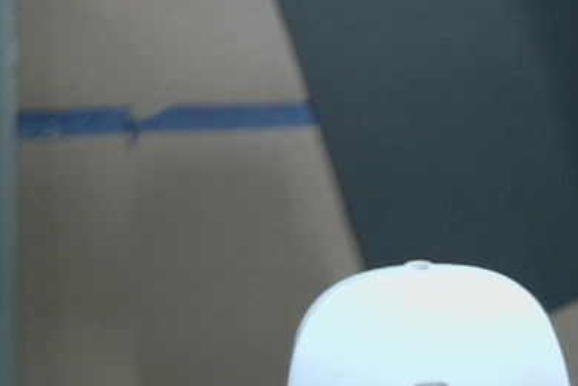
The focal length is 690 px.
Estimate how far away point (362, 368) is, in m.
0.136
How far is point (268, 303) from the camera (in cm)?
24.0
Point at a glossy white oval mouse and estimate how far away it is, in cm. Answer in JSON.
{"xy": [422, 364], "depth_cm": 13.6}
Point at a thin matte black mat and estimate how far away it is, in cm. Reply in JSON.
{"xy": [528, 112], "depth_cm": 27.7}
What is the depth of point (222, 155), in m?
0.249
